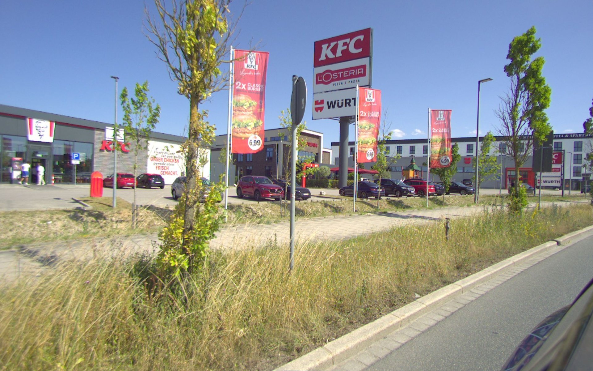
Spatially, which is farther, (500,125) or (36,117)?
(36,117)

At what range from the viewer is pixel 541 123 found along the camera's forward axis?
9.73m

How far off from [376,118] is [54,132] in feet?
95.9

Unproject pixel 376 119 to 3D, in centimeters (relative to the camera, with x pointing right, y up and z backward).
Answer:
(460, 330, -1686)

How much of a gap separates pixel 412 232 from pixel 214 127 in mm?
6262

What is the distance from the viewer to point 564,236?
791 centimetres

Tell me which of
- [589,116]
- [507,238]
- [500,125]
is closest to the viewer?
[507,238]

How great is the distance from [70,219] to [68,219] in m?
0.11

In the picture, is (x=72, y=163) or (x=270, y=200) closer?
(x=270, y=200)

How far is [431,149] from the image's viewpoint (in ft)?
69.0

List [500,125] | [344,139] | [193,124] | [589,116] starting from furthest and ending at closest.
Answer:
1. [344,139]
2. [589,116]
3. [500,125]
4. [193,124]

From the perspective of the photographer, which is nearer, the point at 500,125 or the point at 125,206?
the point at 500,125

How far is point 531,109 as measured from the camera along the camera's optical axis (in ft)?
34.4

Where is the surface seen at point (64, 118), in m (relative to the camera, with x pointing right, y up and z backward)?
(-21.48, 5.74, -28.84)

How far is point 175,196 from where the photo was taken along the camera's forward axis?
1946 centimetres

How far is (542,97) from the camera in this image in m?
9.94

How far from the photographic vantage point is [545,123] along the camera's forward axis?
9732mm

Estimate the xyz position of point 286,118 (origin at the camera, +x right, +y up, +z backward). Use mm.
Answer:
(-298, 2963, -14851)

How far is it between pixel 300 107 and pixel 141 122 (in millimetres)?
9307

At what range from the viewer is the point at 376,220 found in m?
10.4

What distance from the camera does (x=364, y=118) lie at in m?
16.8

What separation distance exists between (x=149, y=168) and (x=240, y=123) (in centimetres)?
2742

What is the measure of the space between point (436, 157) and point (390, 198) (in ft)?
20.0
